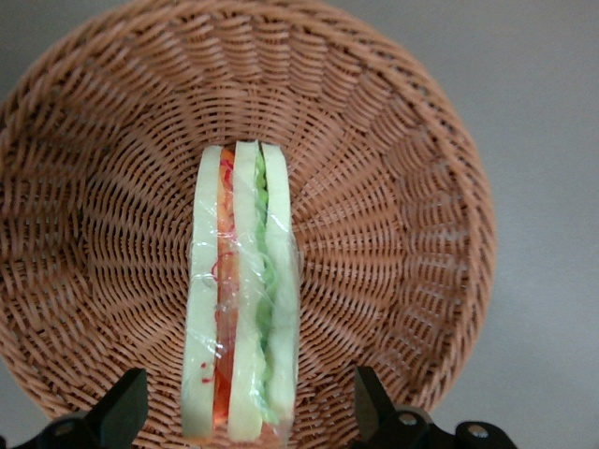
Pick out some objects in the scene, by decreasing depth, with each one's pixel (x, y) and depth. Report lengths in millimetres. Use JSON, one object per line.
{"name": "brown wicker basket", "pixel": [103, 138], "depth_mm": 225}
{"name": "wrapped sandwich", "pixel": [240, 371], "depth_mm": 147}

